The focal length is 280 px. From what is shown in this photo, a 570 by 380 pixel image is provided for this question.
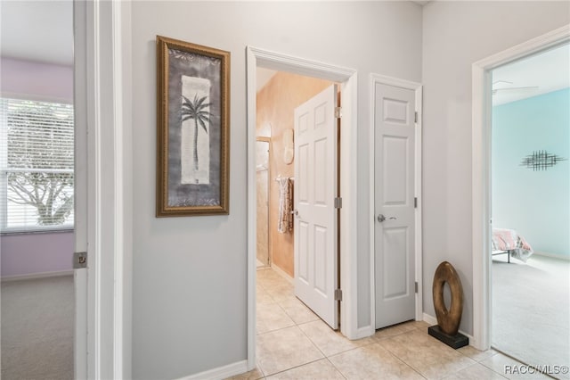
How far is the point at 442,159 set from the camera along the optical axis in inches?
90.7

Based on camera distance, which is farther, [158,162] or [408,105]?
[408,105]

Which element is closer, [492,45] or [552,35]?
[552,35]

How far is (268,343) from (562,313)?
276 cm

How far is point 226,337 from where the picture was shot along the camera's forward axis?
1.76 m

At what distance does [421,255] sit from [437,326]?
0.56m

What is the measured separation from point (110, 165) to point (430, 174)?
2.33 meters

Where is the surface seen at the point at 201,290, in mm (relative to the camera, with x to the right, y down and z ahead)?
(-507, 609, 1700)

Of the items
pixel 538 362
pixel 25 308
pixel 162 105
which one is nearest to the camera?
pixel 162 105

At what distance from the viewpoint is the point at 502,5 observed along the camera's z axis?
75.6 inches

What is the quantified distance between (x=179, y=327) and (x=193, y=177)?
885 mm

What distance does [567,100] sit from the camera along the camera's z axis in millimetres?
4469

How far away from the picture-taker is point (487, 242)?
6.66ft

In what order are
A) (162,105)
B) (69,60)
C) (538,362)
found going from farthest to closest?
1. (69,60)
2. (538,362)
3. (162,105)

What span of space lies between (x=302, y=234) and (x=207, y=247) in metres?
1.35

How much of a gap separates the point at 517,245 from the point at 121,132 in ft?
18.1

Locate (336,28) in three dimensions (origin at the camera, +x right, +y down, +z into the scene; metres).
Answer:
(0.39, -1.21, 2.11)

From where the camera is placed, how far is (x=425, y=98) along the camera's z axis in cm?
244

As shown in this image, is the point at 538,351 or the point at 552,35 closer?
the point at 552,35

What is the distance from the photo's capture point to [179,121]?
162 centimetres

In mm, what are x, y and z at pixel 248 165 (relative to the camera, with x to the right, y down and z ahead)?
(-233, -158, 1809)

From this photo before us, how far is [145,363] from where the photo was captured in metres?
1.57

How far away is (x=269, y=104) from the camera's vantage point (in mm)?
4266
